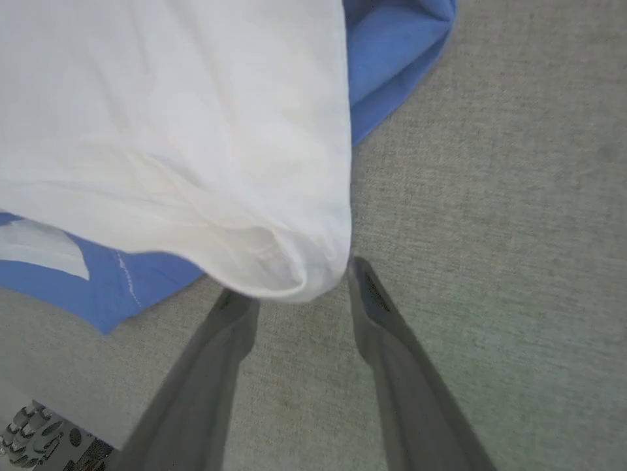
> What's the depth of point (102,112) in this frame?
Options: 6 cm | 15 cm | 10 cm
15 cm
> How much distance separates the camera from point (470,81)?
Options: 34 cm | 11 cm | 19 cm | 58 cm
11 cm
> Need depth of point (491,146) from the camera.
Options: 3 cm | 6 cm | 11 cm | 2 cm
11 cm
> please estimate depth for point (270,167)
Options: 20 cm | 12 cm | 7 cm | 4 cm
12 cm
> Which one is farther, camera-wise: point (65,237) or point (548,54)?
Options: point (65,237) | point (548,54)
point (65,237)
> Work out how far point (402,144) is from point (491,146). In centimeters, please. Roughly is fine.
3 cm.
